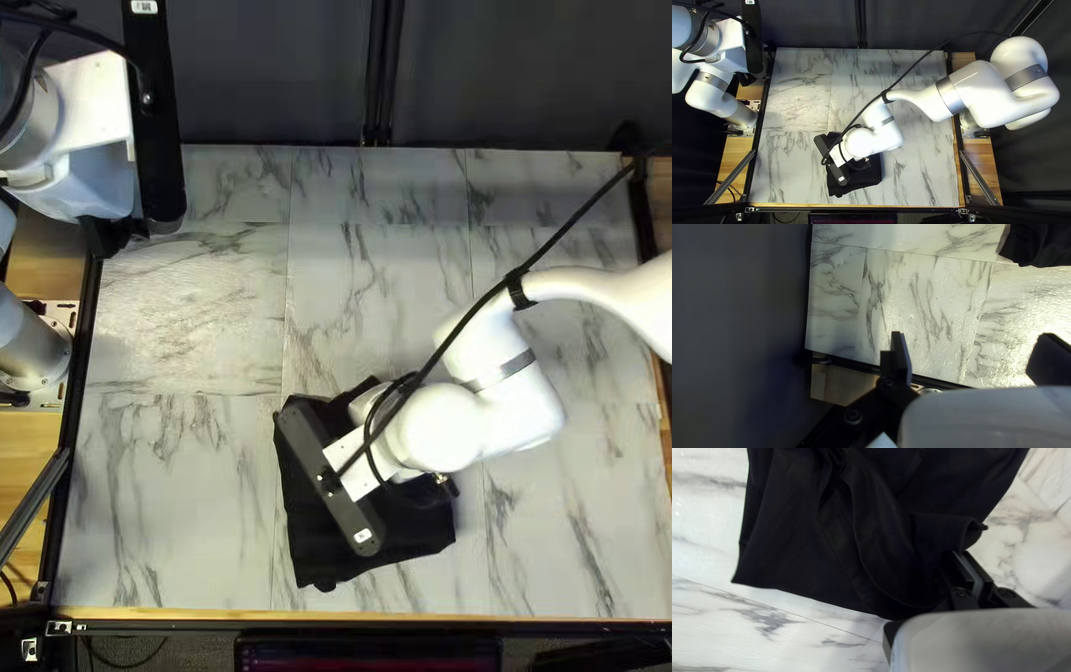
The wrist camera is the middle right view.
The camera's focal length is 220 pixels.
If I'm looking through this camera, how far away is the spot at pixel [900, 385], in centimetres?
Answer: around 10.1 centimetres
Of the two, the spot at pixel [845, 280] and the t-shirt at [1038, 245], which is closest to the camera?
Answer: the t-shirt at [1038, 245]
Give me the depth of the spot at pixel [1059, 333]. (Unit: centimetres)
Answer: around 50.4 centimetres
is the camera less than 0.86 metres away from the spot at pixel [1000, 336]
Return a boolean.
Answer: true
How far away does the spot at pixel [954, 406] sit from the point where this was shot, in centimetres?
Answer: around 7.1 centimetres
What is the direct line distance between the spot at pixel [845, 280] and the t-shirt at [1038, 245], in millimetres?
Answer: around 434 millimetres
